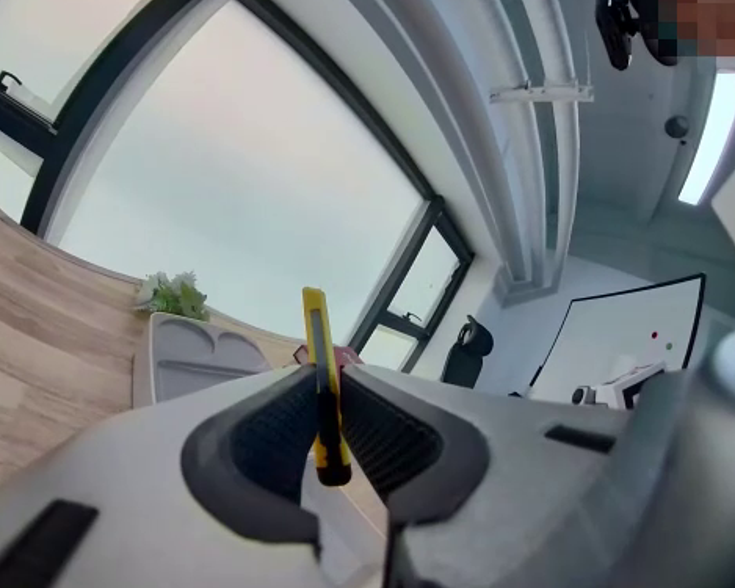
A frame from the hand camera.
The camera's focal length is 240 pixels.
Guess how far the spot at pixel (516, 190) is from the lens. 130.9cm from the camera.
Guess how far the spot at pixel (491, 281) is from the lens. 203.1cm from the camera.
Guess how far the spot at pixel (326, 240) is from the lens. 111.9cm from the camera.
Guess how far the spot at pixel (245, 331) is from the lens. 58.8cm from the camera.
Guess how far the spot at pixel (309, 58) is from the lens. 64.5cm from the camera.
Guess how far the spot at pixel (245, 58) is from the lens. 52.1cm from the camera.
